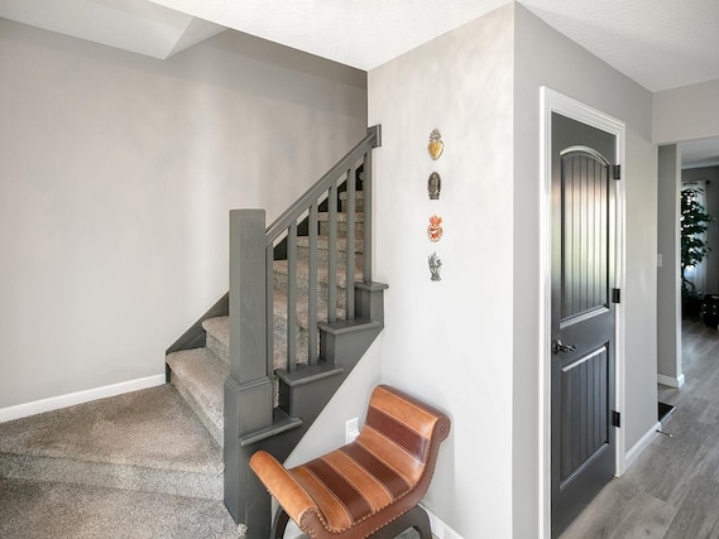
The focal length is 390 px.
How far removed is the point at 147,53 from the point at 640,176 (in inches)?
129

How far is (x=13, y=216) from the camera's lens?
6.99 ft

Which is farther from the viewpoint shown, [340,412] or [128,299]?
[128,299]

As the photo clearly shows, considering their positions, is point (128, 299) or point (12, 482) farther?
point (128, 299)

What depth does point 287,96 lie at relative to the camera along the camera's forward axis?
3.16 m

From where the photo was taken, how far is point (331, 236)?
79.1 inches

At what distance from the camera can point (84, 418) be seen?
220 cm

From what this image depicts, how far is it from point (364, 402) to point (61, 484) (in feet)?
5.12

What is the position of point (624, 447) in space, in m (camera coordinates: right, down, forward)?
(1.66, 1.12, 2.51)

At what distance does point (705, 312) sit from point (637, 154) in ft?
17.2

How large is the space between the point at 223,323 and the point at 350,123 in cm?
215

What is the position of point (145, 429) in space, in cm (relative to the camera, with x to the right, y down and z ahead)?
(-116, 87, 209)

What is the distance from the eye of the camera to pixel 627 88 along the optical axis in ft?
7.97

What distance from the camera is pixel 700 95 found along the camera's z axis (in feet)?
8.46

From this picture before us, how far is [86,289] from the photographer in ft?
7.79

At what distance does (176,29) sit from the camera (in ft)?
7.06

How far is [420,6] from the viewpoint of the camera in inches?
62.8

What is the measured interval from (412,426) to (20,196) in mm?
2433

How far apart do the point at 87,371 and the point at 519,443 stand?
97.6 inches

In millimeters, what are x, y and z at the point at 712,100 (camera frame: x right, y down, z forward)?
(2220, -1068, 2543)
